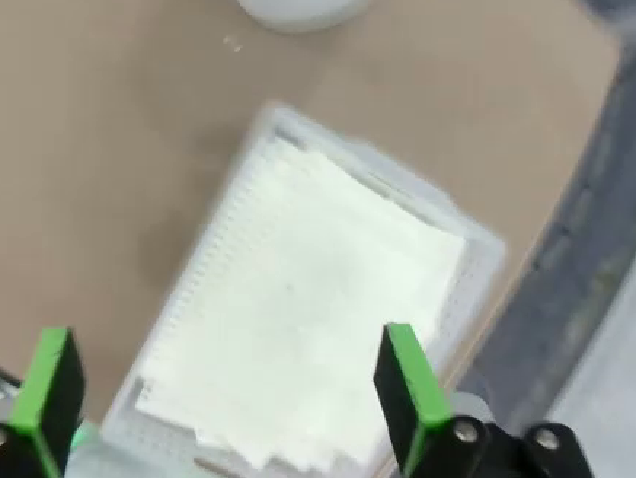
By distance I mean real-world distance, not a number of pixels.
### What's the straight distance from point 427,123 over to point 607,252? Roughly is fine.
139 centimeters.

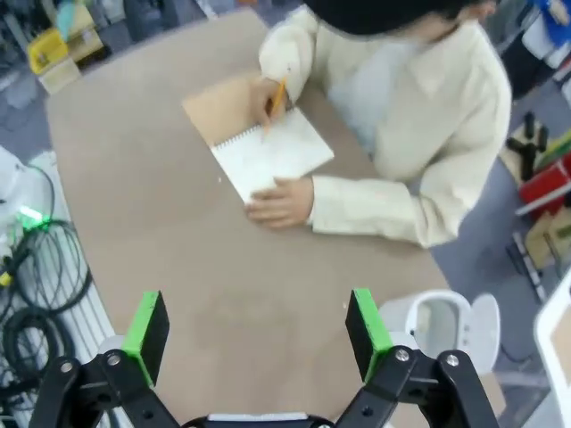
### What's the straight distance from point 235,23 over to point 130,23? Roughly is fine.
143 centimeters.

